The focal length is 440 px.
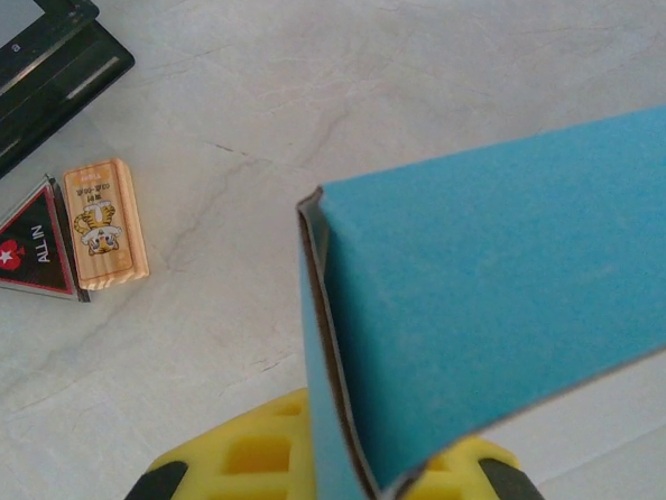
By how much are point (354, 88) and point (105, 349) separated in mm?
186

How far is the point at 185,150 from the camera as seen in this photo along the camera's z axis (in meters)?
0.232

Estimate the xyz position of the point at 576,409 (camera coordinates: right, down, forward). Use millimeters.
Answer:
(115, 76, 208)

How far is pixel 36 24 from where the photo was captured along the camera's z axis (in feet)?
0.656

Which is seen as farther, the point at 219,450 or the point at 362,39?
the point at 362,39

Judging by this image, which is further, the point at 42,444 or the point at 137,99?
the point at 137,99

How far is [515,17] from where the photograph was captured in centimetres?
24.7

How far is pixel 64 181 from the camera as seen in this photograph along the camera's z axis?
214mm

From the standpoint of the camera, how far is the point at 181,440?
0.206m

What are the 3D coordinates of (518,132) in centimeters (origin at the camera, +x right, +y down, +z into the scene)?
(9.9, -6.2, 23.4)

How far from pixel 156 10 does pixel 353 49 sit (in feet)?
0.380

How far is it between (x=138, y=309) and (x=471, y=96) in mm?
206

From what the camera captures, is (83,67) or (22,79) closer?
(22,79)

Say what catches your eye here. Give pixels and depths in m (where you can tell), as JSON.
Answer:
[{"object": "triangular token", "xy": [26, 251], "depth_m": 0.213}, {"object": "small wooden block", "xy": [108, 223], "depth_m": 0.210}, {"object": "turquoise card", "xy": [501, 280]}]

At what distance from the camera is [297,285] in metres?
0.218

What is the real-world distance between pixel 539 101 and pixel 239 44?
16.8 cm

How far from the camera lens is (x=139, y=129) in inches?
9.23

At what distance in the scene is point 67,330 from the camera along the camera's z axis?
0.215 metres
